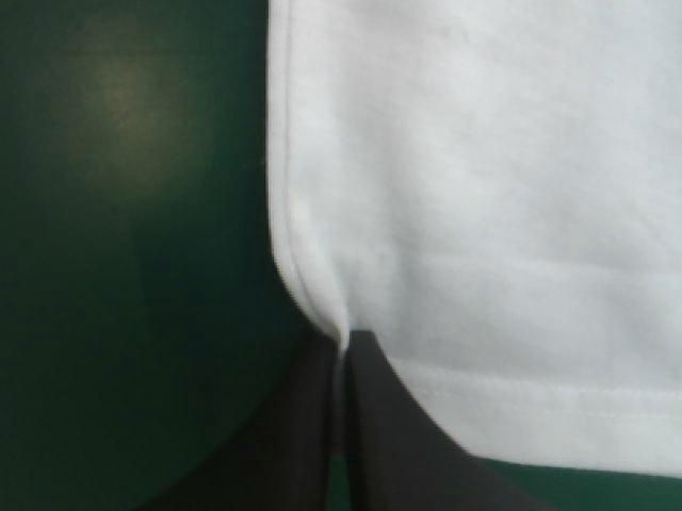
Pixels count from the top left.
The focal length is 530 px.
- 3D dist point column 595, row 66 to point column 655, row 94: 13 mm
- measured distance point column 439, row 120 to point column 263, row 207: 39 mm
- less depth (point column 225, row 482 vs point column 595, row 66): Point column 225, row 482
- point column 145, row 47 depth from viewpoint: 93 mm
- point column 672, row 353 depth (from camera): 118 mm
- distance camera to point column 439, row 120: 106 mm
- point column 655, row 94 depth estimate: 105 mm
